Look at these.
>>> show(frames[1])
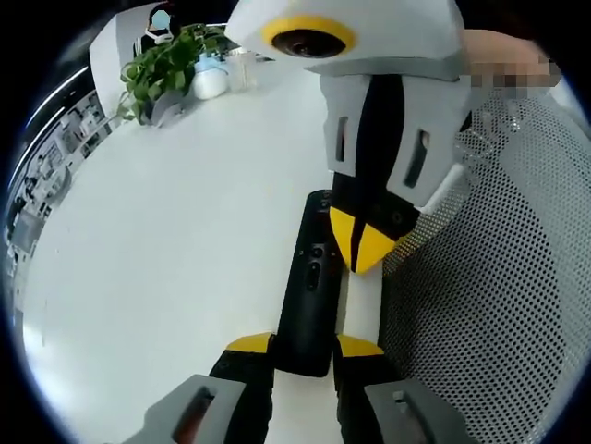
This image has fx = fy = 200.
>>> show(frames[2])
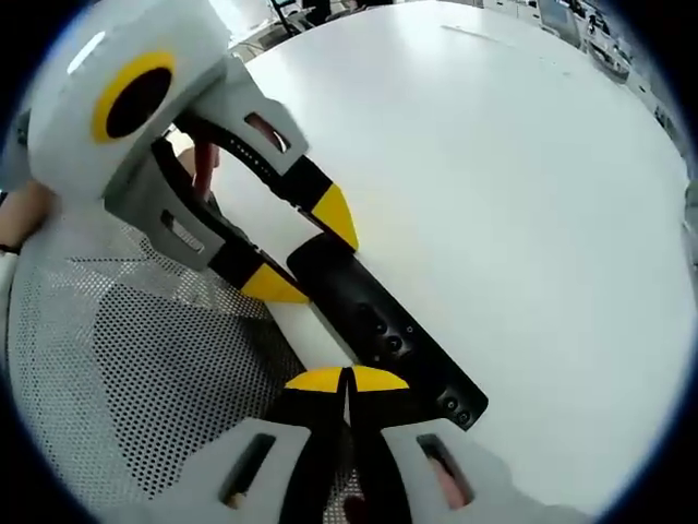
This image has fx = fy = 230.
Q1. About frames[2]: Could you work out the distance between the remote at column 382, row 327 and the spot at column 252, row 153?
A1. 0.115 m.

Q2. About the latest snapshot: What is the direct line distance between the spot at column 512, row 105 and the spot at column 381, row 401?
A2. 0.296 m.

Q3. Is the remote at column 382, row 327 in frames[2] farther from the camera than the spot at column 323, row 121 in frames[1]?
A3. No.

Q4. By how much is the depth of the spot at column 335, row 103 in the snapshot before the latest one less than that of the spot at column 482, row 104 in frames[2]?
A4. 0.079 m.

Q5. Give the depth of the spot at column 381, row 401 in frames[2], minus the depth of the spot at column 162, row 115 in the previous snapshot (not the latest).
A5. -0.247 m.

